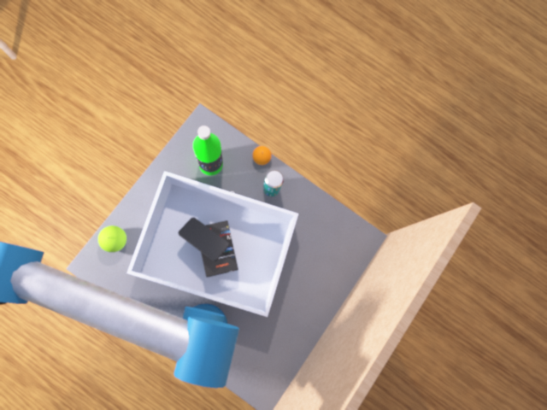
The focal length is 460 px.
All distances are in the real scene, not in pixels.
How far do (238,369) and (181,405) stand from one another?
32.19 inches

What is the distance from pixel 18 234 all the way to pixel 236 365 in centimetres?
131.6

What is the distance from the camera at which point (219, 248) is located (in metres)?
1.286

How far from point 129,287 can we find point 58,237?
0.913m

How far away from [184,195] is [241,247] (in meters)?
0.239

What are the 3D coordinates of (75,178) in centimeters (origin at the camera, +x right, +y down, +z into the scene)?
(-92.2, -12.1, 212.2)

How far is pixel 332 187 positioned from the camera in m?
2.209

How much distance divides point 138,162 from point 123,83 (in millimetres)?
409

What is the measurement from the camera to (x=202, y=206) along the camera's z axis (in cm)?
140.4

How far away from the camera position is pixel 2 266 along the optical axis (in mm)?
894

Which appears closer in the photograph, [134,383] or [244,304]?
[244,304]

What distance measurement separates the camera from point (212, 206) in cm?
140.6

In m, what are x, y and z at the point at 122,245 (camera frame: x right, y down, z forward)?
(-0.438, 0.118, 1.323)

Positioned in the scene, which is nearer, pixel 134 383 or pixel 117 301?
pixel 117 301

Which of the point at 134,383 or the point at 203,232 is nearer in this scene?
the point at 203,232

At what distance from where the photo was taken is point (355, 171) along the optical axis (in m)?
2.233

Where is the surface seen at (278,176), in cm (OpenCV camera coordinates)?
(1.3, -8.2, 130.4)

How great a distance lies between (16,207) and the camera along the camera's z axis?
2078 millimetres

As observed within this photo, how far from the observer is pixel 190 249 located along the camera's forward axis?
1377 millimetres

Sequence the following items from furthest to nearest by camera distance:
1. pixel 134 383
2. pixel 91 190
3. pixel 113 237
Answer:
pixel 91 190 > pixel 134 383 > pixel 113 237

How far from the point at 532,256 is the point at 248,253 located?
5.186 ft

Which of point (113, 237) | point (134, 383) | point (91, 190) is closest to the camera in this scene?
point (113, 237)

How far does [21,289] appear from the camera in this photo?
0.896 meters
